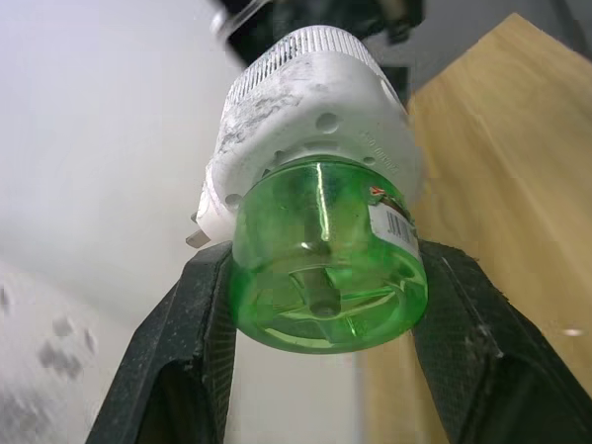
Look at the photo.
Input: For this photo, is the surface at (283, 70) or the surface at (123, 271) closer to the camera? Tell me briefly.
Output: Should be the surface at (283, 70).
Input: What is the distance between the camera and the surface at (133, 212)? [cm] Answer in a sentence.
Output: I'd estimate 30.0 centimeters.
Input: The surface at (283, 49) — depth? [cm] Tell me briefly.
Output: About 10.2 centimeters from the camera.
Input: what is distance of the surface at (74, 314) to the camera
[cm] Tell me briefly.
Output: Depth: 22.3 centimeters.
Input: The surface at (324, 213) is how far from the camera? [cm] Tell me briefly.
Output: 7.5 centimeters or so.
Input: Looking at this photo, what's the depth of the surface at (345, 73)? [cm] Answer in a sentence.
Output: I'd say 9.1 centimeters.
